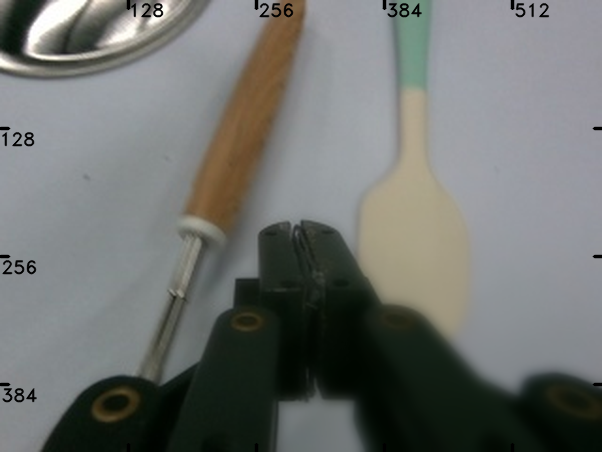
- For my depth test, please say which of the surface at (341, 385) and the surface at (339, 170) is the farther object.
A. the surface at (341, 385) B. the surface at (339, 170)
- B. the surface at (339, 170)
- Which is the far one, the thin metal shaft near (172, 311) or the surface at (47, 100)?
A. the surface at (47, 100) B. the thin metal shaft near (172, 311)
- A. the surface at (47, 100)
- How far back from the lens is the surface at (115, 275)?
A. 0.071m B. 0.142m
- B. 0.142m
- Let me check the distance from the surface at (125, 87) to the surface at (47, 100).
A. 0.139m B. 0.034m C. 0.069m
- B. 0.034m
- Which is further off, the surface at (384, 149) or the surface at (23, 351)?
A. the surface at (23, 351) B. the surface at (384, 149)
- B. the surface at (384, 149)
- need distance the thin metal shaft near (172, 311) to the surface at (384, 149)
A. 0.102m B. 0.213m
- A. 0.102m
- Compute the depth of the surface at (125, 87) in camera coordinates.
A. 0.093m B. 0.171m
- B. 0.171m
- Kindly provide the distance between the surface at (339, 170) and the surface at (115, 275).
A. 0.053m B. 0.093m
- B. 0.093m
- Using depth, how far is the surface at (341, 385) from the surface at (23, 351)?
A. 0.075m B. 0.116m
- B. 0.116m
